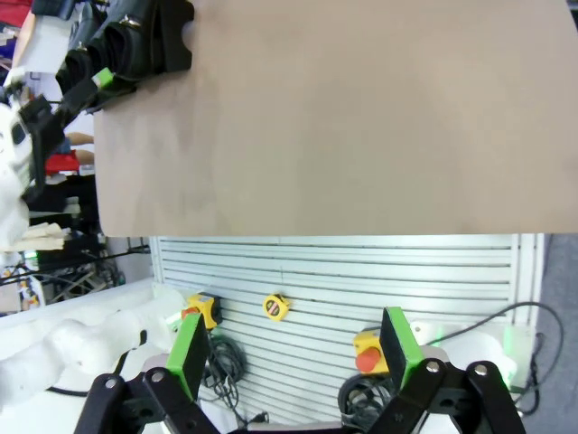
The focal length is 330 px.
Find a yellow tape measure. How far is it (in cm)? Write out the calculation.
Position in the image: (275, 305)
Edge pixels: (266, 297), (285, 315)
Apparent span = sqrt((285 - 266)**2 + (315 - 297)**2) = 26 px
Physical span ~ 6.1 cm
Depth = focal length * physical span / apparent span = 330 * 6.1 / 26 = 77.4 cm
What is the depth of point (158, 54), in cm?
57.0
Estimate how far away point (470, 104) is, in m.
0.36
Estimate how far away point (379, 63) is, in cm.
41.6
